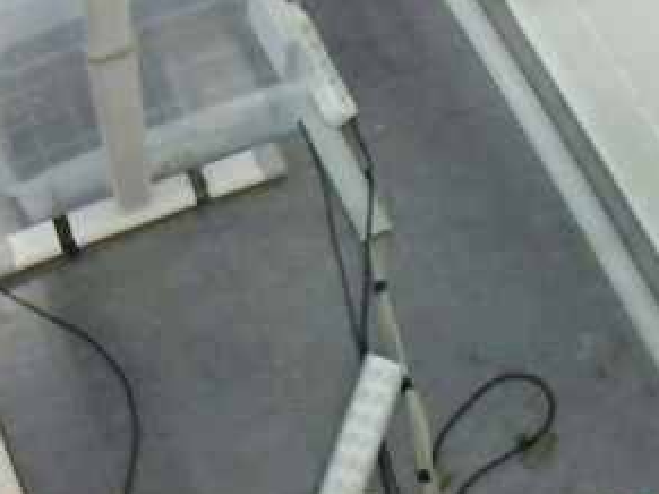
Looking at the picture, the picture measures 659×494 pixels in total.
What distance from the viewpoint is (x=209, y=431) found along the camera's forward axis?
1194mm

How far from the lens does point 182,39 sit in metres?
1.466

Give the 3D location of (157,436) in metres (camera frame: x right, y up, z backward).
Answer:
(-0.258, -0.275, -1.184)

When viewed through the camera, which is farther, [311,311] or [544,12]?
[544,12]

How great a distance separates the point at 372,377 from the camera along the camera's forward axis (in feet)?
4.062

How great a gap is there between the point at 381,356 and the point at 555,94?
58.6 cm

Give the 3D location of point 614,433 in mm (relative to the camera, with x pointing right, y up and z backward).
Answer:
(461, -299, -1256)

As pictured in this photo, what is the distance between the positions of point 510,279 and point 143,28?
31.42 inches

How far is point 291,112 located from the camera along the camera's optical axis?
1.345 m

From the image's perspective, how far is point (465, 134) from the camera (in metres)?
1.452

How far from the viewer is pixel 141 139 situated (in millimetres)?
1096

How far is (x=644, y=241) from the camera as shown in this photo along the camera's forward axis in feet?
4.375

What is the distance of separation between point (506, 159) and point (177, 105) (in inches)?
22.95

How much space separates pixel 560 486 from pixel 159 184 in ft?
2.601

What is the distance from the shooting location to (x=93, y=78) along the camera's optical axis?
37.16 inches

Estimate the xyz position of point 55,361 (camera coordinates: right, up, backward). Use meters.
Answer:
(-0.421, -0.167, -1.210)

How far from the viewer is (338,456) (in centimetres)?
118.6

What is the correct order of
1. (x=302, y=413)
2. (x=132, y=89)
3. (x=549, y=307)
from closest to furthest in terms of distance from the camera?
(x=132, y=89) → (x=302, y=413) → (x=549, y=307)

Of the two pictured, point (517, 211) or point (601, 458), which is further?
point (517, 211)

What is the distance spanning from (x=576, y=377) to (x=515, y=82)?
1.838 ft

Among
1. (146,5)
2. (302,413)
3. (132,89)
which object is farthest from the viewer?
(146,5)

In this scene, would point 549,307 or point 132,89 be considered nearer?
point 132,89

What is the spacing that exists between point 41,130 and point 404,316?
0.691 metres
